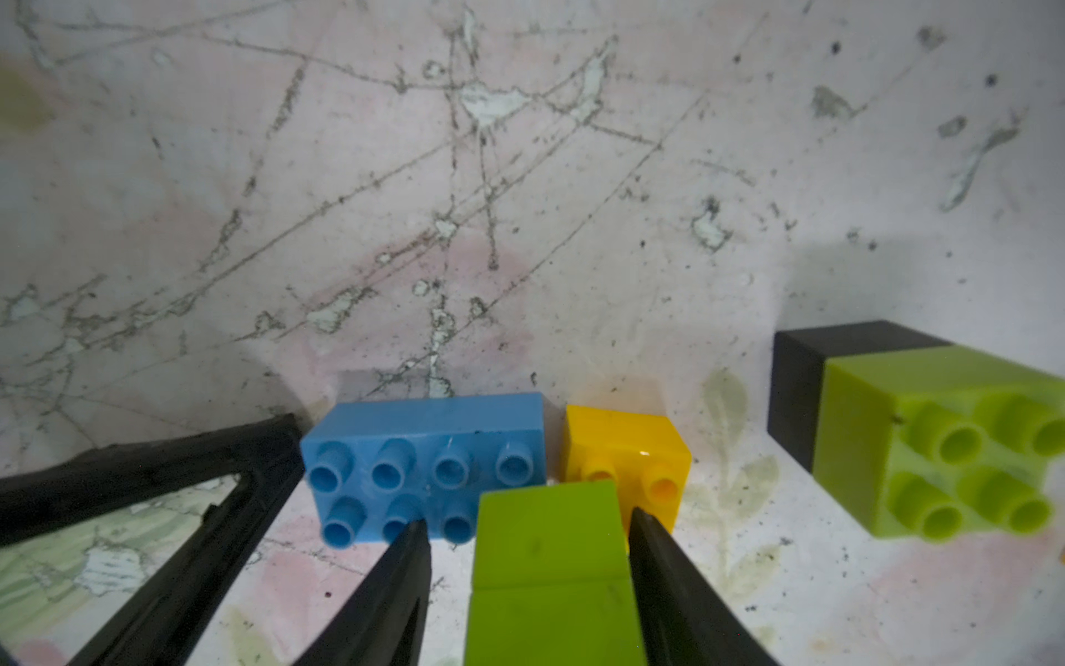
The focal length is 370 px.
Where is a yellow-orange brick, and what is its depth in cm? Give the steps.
Location: (627, 447)
Opposite edges: (562, 464), (685, 479)
Size in the image = √((685 - 562)² + (479 - 464)²) = 124 px
Actual size ≈ 3.2 cm
Depth = focal length · actual size / size in the image = 370 · 3.2 / 124 = 9.5 cm
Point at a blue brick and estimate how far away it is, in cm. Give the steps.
Location: (401, 461)
Opposite edges: (307, 478), (545, 465)
Size in the image = √((545 - 307)² + (478 - 465)²) = 238 px
Actual size ≈ 6.2 cm
Depth = focal length · actual size / size in the image = 370 · 6.2 / 238 = 9.6 cm
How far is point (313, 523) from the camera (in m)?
0.127
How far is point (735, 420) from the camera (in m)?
0.115
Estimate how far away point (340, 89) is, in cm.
9.2
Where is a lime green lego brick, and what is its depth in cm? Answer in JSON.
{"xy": [941, 424], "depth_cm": 6.8}
